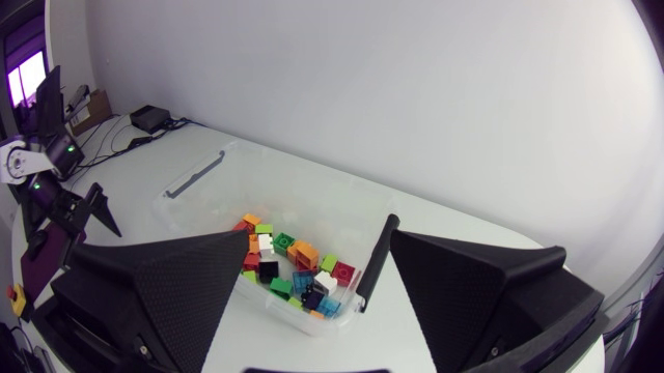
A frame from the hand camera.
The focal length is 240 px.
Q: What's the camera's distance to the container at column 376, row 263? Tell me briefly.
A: 8.0 inches or so.
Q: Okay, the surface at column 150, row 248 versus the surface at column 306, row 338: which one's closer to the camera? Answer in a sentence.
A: The surface at column 150, row 248 is nearer.
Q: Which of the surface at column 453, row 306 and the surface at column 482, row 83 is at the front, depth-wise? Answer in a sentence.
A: It's the surface at column 453, row 306.
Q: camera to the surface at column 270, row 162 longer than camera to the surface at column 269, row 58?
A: No.
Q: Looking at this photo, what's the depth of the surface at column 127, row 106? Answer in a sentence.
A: It's roughly 43.9 inches from the lens.
